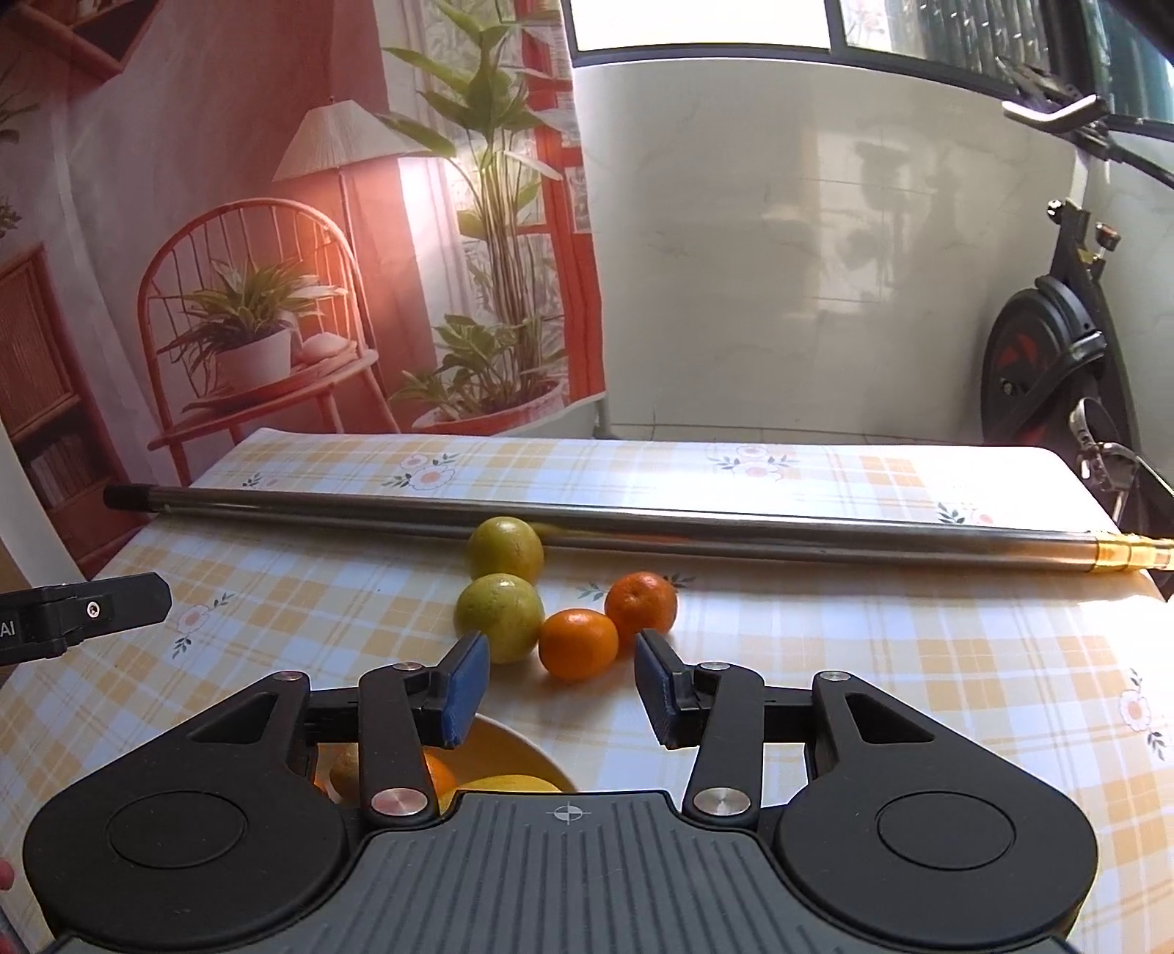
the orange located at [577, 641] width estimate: 4.0 cm
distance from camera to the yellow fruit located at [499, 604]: 27.1 cm
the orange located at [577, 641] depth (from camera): 26.3 cm
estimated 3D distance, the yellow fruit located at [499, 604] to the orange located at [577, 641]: 4.3 cm
